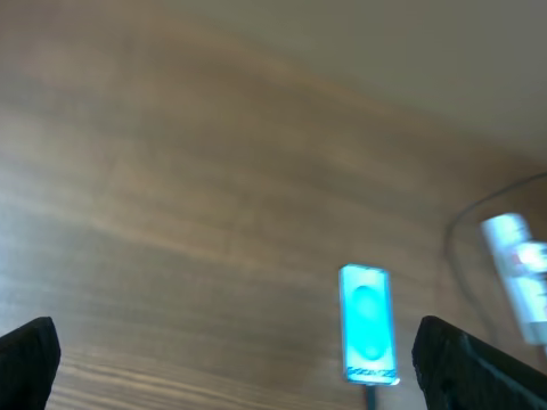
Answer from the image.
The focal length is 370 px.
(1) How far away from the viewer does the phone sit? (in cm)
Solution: 46.7
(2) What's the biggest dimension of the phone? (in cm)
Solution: 14.6
